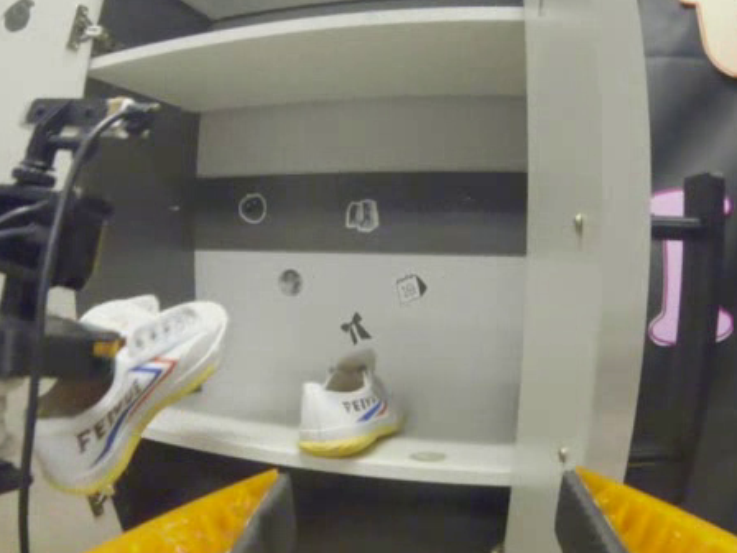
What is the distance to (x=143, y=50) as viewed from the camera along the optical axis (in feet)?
1.528

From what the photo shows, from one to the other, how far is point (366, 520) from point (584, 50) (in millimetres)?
676

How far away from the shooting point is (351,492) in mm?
715

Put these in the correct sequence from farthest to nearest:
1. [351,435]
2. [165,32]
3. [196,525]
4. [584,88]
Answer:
1. [165,32]
2. [351,435]
3. [584,88]
4. [196,525]

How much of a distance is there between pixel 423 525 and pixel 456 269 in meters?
0.394

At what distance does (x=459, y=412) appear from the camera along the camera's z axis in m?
0.701

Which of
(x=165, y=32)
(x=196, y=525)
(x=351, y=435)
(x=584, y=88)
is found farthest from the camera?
(x=165, y=32)

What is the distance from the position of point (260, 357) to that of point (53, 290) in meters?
0.358

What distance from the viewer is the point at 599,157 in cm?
14.7

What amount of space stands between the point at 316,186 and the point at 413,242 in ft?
0.537

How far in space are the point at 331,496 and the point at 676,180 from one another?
2.713 feet

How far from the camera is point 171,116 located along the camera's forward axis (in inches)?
26.58

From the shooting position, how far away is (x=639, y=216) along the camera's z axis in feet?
0.463

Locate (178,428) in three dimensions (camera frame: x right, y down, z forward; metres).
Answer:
(-0.209, 0.185, 0.524)

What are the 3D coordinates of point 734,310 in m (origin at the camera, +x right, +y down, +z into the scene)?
(0.657, 0.070, 0.784)

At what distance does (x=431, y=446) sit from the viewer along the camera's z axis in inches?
21.30

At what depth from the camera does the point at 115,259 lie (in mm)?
590

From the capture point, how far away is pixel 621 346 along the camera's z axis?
0.146m

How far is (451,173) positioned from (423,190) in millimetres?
45

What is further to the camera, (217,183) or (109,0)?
(217,183)

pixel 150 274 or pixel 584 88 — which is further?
pixel 150 274

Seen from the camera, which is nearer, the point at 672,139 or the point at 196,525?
the point at 196,525

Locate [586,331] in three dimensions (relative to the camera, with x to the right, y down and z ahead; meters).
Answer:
(0.073, 0.021, 0.166)
